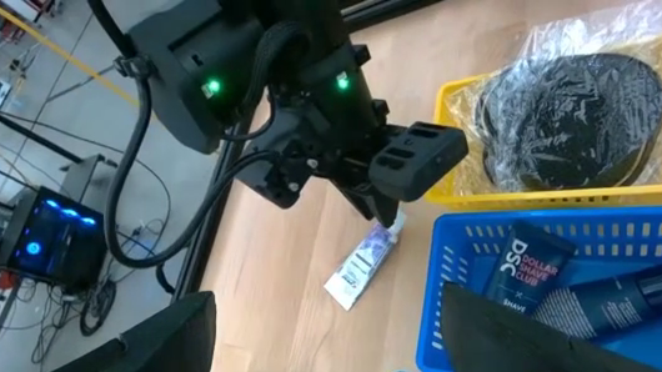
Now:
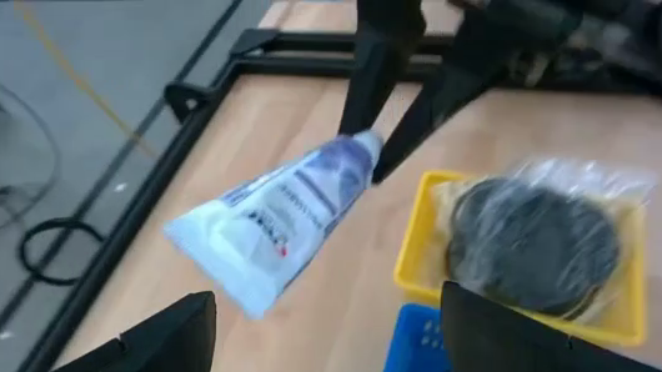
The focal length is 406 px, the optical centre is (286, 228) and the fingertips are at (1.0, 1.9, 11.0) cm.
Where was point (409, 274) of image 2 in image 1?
[444, 188]
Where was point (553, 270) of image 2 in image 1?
[592, 139]
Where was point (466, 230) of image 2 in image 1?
[494, 129]
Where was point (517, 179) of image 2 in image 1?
[528, 58]
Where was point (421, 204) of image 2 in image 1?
[441, 117]
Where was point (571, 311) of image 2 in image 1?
[626, 176]
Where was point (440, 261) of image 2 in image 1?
[478, 167]
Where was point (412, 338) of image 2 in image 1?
[456, 246]
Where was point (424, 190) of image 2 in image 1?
[441, 103]
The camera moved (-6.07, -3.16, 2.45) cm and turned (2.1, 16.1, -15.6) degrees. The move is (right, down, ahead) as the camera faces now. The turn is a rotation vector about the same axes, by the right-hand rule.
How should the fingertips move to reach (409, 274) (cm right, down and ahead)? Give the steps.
Same point in image 1: (444, 188)
Lens distortion: small
With the camera's turn undone = (444, 188) rotated by (-2.1, -16.1, 15.6) degrees = (326, 231)
Disparity in x = 326 - 409 = -83 px
Pixels from centre = 326 - 286 = 40 px
Depth = (focal length * move right - pixels from centre * move ahead) / disparity = (406 * (-6.07) - 40 * 2.45) / (-83) = (-2464.42 - 98) / (-83) = -2562.42 / (-83) = 30.9 cm
Right of the camera = (x - centre x) * depth / focal length = (409 - 286) * 30.9 / 406 = 9.4 cm
Down from the camera = (y - centre y) * depth / focal length = (274 - 228) * 30.9 / 406 = 3.5 cm
Offset = (right, down, depth) - fingertips = (9.4, 3.5, 30.9) - (1.0, 1.9, 11.0) = (8.4, 1.6, 19.9) cm
Between the fingers? no
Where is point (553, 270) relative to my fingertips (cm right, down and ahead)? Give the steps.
Same point in image 1: (592, 139)
Lens distortion: small
With the camera's turn undone = (592, 139) rotated by (-2.1, -16.1, 15.6) degrees = (450, 225)
Disparity in x = 450 - 553 = -103 px
Pixels from centre = 450 - 286 = 164 px
Depth = (focal length * move right - pixels from centre * move ahead) / disparity = (406 * (-6.07) - 164 * 2.45) / (-103) = (-2464.42 - 401.8) / (-103) = -2866.22 / (-103) = 27.8 cm
Right of the camera: about 18.5 cm
Down from the camera: about 2.9 cm
Offset = (right, down, depth) - fingertips = (18.5, 2.9, 27.8) - (1.0, 1.9, 11.0) = (17.5, 1.0, 16.8) cm
Between the fingers? no
